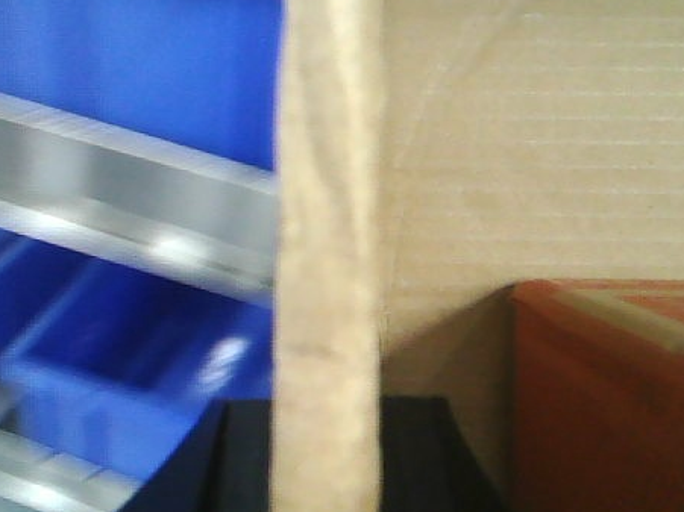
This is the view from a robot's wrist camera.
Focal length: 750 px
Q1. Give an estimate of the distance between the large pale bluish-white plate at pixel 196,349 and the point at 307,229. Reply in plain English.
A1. This photo doesn't show any large pale bluish-white plate.

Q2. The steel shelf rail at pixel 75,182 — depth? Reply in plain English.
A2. It's about 21.6 inches away.

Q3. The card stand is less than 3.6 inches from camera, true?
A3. This image doesn't seem to have a card stand in it.

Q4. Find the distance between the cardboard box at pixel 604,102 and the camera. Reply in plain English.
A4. Looks like 9.6 inches.

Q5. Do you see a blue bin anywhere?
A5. Yes

